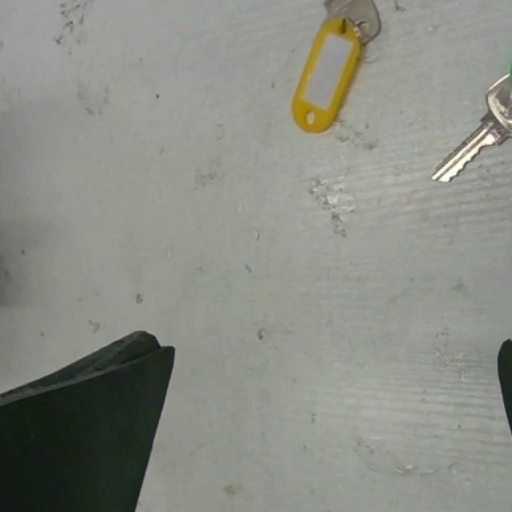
Question: Can you estimate how long the yellow-orange key is?
A) 5 cm
B) 2 cm
C) 8 cm
D) 3 cm
Answer: A)

Question: Tell me the distance from the viewpoint to the yellow-orange key.
A) 52 cm
B) 5 cm
C) 24 cm
D) 11 cm
Answer: C)

